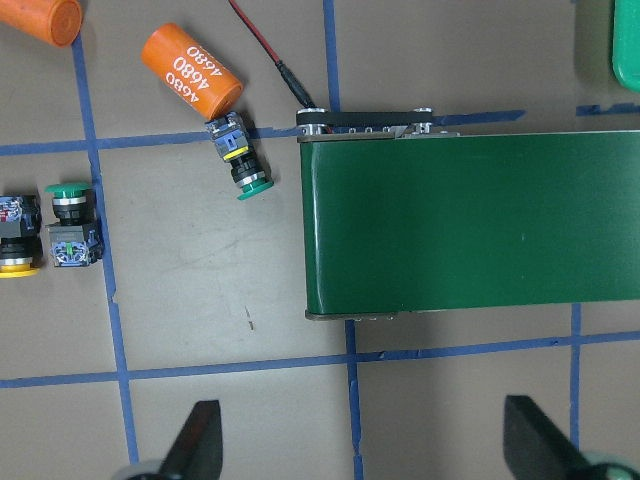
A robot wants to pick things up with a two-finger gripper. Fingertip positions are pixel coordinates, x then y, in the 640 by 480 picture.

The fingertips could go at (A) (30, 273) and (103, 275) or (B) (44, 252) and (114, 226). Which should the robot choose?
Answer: B

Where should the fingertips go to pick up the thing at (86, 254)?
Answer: [[67, 178], [85, 269]]

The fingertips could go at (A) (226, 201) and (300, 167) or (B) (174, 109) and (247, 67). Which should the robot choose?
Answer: B

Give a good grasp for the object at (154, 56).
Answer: [[196, 129], [257, 86]]

